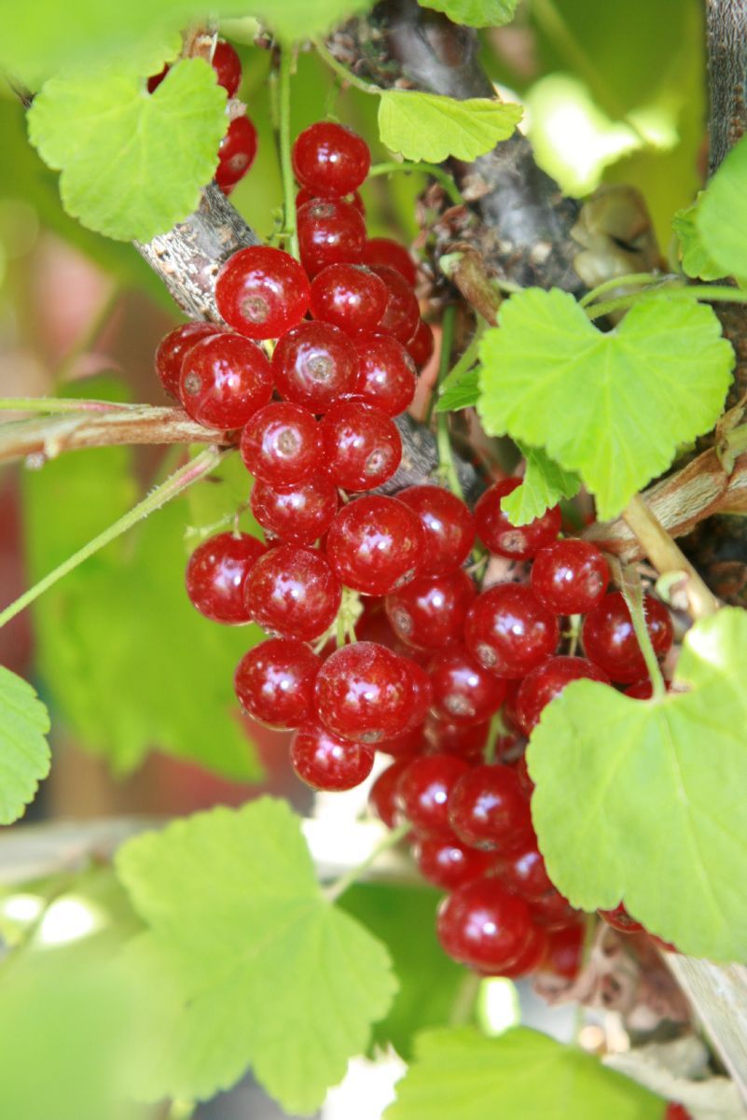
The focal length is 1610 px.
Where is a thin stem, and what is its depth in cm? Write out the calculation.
Position in the image: (287, 152)
Endpoints: (283, 47), (297, 258)
Size in the image = √((297 − 283)² + (258 − 47)²) = 211 px
Physical size ≈ 2.1 cm
Distance = focal length × physical size ÷ size in the image = 1610 × 2.1 ÷ 211 = 16.0 cm
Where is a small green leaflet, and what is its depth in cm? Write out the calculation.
Position in the image: (248, 959)
Endpoints: (190, 818), (313, 1109)
Size in the image = √((313 − 190)² + (1109 − 818)²) = 316 px
Physical size ≈ 3.5 cm
Distance = focal length × physical size ÷ size in the image = 1610 × 3.5 ÷ 316 = 17.8 cm
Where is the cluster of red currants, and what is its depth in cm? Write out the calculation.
Position in the image: (240, 121)
Endpoints: (216, 40), (241, 178)
Size in the image = √((241 − 216)² + (178 − 40)²) = 140 px
Physical size ≈ 1.5 cm
Distance = focal length × physical size ÷ size in the image = 1610 × 1.5 ÷ 140 = 17.2 cm
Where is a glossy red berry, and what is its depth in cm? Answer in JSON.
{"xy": [375, 544], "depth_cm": 15.3}
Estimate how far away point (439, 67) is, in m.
0.178
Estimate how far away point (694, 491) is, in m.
0.162
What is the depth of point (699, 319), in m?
0.146
